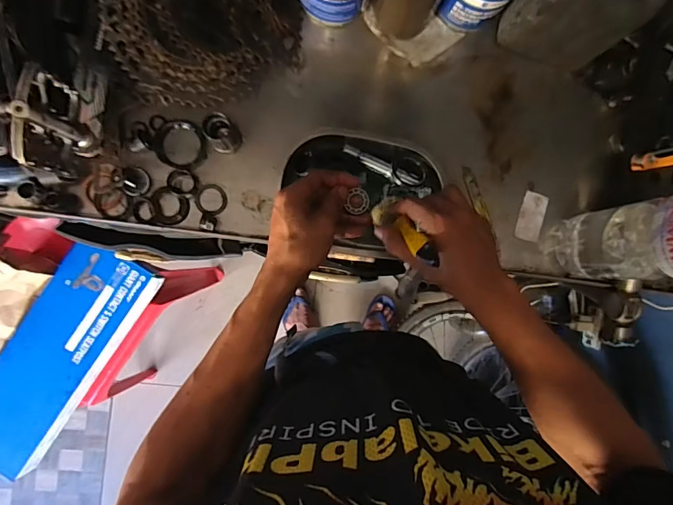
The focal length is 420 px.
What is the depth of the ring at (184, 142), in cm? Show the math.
Edge pixels: (181, 120), (181, 170)
Real span ≈ 6.3 cm
Apparent span = 170 − 120 = 50 px
Depth = focal length × real span ÷ apparent span = 420 × 6.3 ÷ 50 = 52.9 cm
